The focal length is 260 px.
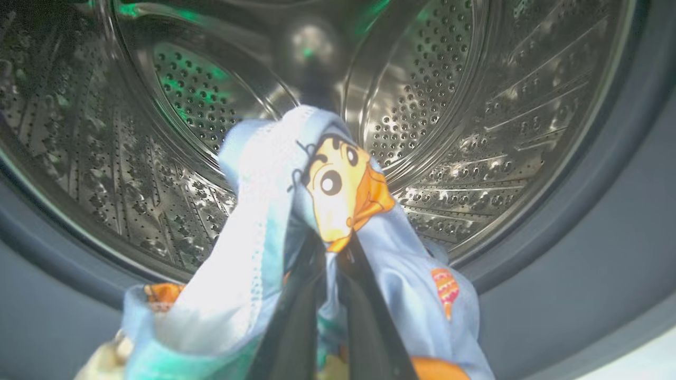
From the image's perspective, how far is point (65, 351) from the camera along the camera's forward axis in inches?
4.21

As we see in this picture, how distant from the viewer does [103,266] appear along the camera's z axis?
14.8 centimetres

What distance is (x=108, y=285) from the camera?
0.467 feet

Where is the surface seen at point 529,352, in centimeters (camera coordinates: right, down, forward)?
(8.2, 7.2, 10.5)

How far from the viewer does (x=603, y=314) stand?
8.9 centimetres

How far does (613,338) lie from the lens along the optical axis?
0.085 metres

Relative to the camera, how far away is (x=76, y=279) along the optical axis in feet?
0.428

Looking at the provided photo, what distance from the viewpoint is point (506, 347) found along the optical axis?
0.113 m

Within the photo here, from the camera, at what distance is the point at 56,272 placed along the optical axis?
0.124 meters

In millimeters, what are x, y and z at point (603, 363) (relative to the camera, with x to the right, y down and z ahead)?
(99, 66, 87)

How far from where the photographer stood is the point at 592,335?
0.297ft
